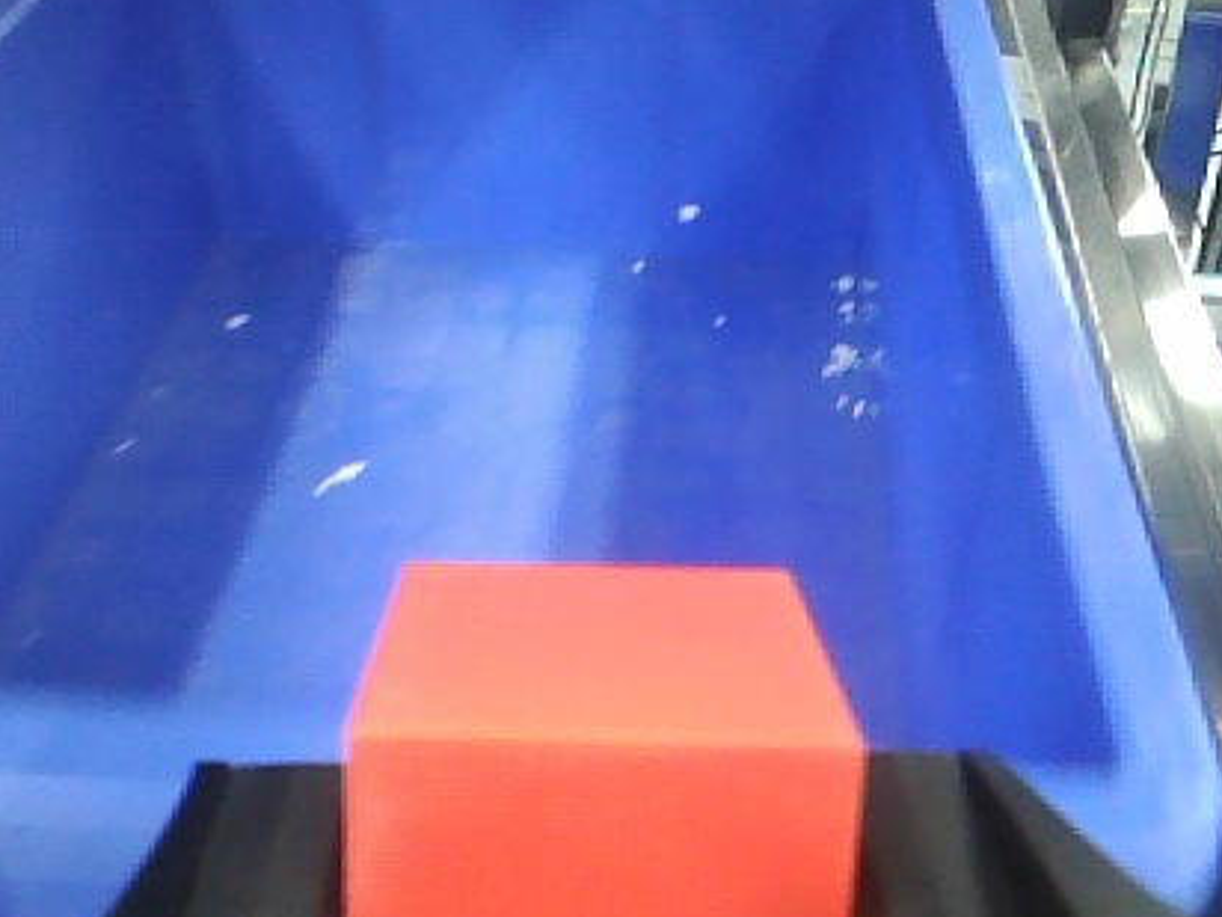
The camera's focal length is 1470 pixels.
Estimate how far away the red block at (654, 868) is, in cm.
9.9
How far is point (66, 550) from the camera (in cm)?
54.0
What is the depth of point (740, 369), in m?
0.629
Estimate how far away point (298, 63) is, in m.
0.656
